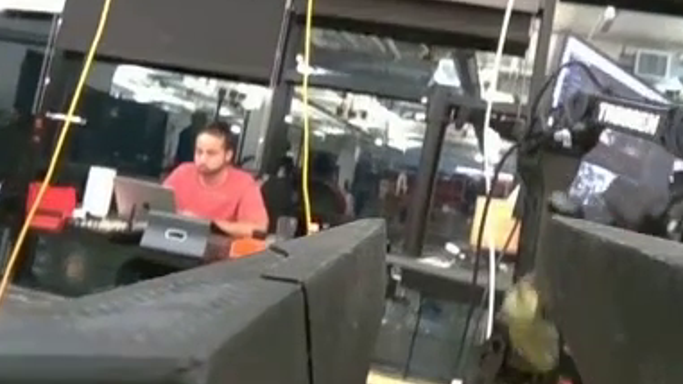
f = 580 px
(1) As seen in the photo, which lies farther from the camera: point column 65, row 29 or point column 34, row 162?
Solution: point column 65, row 29
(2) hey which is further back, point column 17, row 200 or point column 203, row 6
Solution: point column 203, row 6
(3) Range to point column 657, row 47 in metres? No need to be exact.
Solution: approx. 2.9 m
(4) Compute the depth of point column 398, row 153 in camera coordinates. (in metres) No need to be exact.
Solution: approx. 3.4 m
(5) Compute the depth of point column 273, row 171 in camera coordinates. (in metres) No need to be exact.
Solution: approx. 3.5 m
